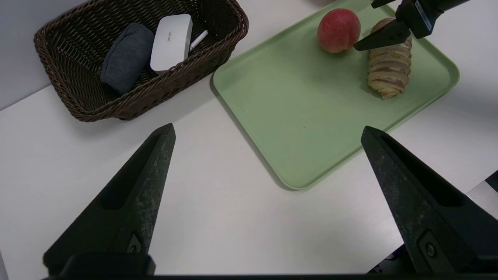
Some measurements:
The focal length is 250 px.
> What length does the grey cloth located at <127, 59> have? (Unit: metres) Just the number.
0.122
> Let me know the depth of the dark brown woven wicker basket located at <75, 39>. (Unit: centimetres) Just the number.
42.2
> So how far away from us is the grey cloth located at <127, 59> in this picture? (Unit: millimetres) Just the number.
421
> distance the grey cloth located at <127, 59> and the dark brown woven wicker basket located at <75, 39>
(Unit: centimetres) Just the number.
9.6
